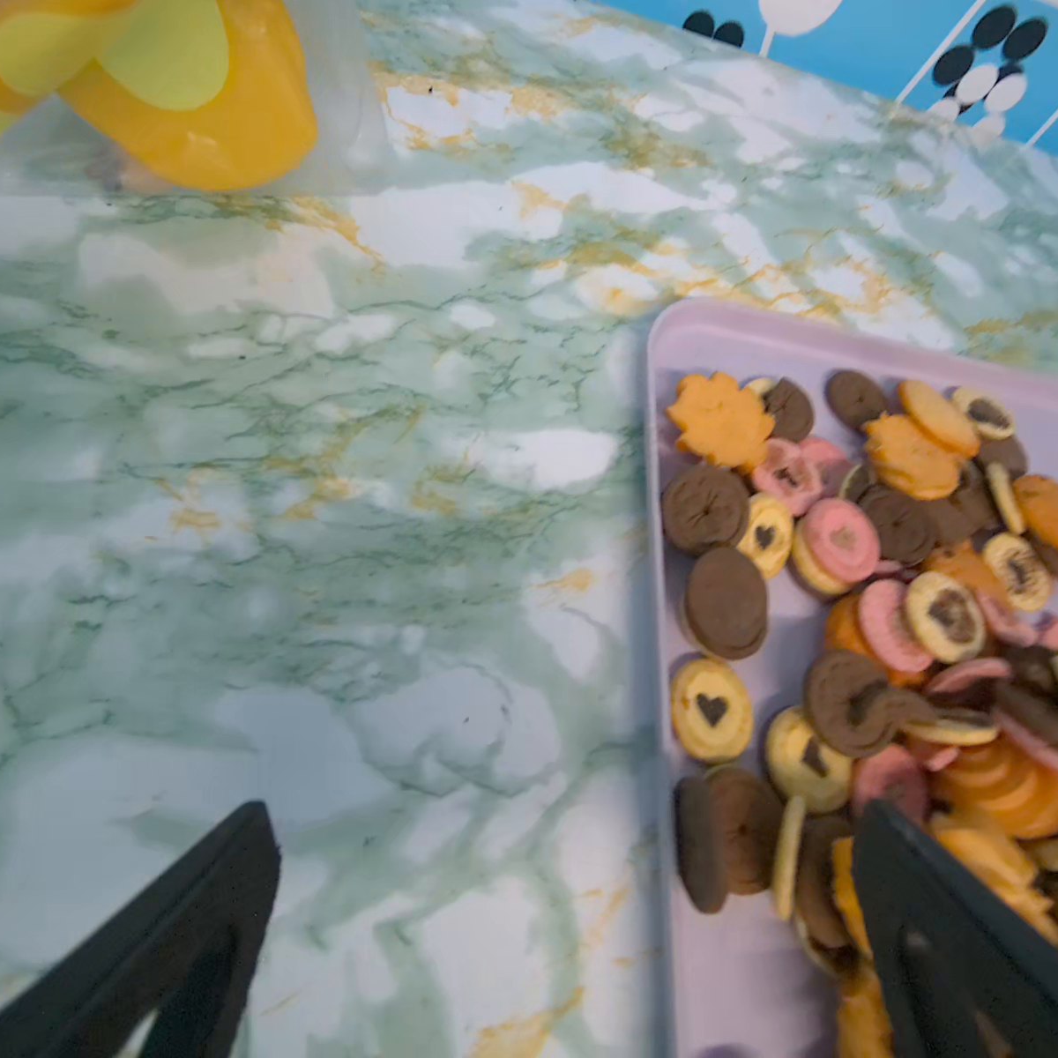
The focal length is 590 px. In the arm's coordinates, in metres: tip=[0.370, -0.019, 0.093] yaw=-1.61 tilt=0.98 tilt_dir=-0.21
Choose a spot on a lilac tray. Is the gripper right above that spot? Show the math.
Lilac tray: at (751, 997)
Spot straight below the gripper: (476, 835)
Error right in the picture ≈ 0.080 m
Error up in the picture ≈ -0.039 m
Picture right, in the arm's axes = (cos(yaw), sin(yaw)) = (cos(-1.61), sin(-1.61)) = (-0.039, -0.999)
Picture up, in the arm's axes = (-sin(yaw), cos(yaw)) = (0.999, -0.039)
Move = error right × picture right + error up × picture up = 0.080 × (-0.039, -0.999) + (-0.039) × (0.999, -0.039) = (-0.042, -0.078) m
Target = tip + move = (0.370, -0.019) + (-0.042, -0.078) = (0.328, -0.097) m
Distance to move = √((-0.042)² + (-0.078)²) = 0.089 m
Lined up (within 0.02 m)? 0.089 ≥ 0.02, so no
